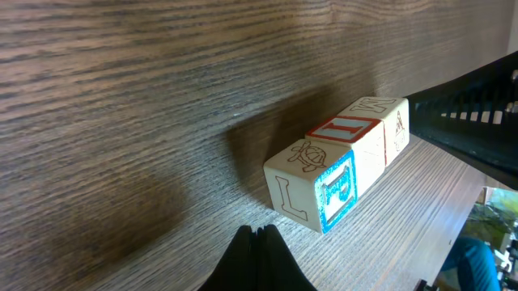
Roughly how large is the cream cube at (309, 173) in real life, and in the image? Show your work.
Actual size ~ 4.1 cm
Opposite edges: (307, 141), (314, 230)
Size in pixels = sqrt((314 - 307)**2 + (230 - 141)**2) = 89 px
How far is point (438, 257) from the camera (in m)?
0.409
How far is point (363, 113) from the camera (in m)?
0.143
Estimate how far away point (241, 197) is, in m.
0.119
